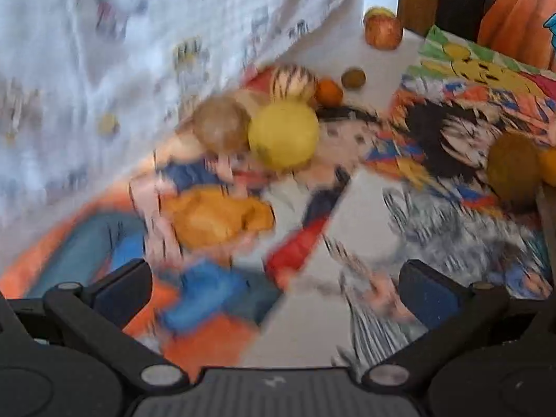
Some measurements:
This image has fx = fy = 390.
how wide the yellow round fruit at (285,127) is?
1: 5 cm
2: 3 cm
1

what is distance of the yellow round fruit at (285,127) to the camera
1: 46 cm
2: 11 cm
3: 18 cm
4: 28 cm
4

